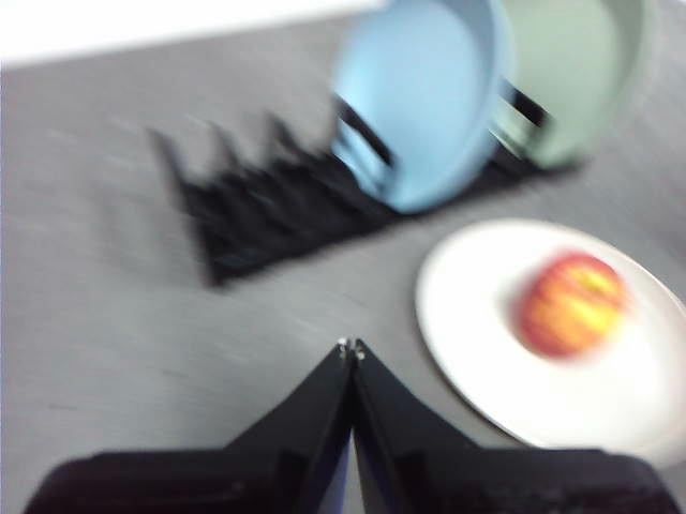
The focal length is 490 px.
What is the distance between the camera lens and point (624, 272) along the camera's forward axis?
1.338ft

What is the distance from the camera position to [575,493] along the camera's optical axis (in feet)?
0.170

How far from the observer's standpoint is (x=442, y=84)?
1.414 feet

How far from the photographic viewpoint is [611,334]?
1.088 feet

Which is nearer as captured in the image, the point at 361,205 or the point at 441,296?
the point at 441,296

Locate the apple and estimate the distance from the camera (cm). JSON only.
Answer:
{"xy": [570, 305], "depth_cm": 32.6}

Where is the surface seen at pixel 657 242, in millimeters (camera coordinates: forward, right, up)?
(458, 287, 14)

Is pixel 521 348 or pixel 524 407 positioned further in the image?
pixel 521 348

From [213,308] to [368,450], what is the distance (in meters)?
0.313

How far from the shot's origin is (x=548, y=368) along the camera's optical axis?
35.7cm

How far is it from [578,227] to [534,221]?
41mm

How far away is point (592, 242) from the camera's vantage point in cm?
43.8

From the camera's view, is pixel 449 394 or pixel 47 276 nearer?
pixel 449 394

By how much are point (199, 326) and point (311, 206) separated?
148 millimetres

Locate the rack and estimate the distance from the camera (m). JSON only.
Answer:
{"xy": [269, 209], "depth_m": 0.441}

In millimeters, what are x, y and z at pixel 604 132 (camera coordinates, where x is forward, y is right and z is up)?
(436, 225, 112)

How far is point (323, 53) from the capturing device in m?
0.702

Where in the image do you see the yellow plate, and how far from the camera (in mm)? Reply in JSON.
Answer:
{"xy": [482, 354], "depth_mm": 362}

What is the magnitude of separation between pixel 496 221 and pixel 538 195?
65 millimetres

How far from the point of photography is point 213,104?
59.9 centimetres
